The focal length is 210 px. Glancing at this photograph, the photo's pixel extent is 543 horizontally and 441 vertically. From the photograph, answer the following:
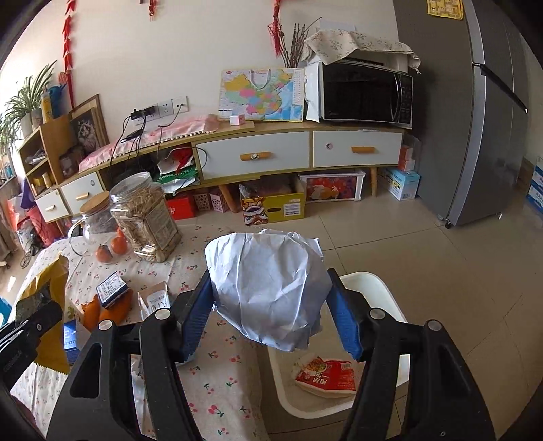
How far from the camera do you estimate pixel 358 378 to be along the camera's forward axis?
1.168ft

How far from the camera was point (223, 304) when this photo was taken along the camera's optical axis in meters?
0.096

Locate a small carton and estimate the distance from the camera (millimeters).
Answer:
(154, 299), 244 millimeters

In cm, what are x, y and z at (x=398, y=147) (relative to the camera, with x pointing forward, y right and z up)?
(84.6, 62.3, 36.3)

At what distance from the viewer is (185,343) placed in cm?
6.2

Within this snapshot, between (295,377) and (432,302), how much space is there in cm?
51.3

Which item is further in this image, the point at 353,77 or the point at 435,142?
the point at 435,142

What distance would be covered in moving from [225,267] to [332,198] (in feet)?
3.290

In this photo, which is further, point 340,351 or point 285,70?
point 285,70

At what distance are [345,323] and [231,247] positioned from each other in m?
0.060

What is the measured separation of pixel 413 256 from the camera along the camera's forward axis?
27.06 inches

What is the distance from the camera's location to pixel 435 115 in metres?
0.681

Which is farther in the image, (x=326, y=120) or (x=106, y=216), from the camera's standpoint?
(x=326, y=120)

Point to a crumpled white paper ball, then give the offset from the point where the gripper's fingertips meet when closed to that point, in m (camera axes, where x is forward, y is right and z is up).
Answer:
[268, 292], offset (-0.040, -0.003, 0.005)

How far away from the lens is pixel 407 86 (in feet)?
2.028

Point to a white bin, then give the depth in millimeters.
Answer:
[384, 292], 319 millimeters

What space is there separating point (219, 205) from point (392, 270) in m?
0.831

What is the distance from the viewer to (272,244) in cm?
9.4

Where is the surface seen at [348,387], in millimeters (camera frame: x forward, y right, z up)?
(344, 176, -383)

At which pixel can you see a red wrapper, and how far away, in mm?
(326,373), 390 mm

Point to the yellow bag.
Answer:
(51, 282)

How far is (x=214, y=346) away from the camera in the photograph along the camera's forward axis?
8.82 inches
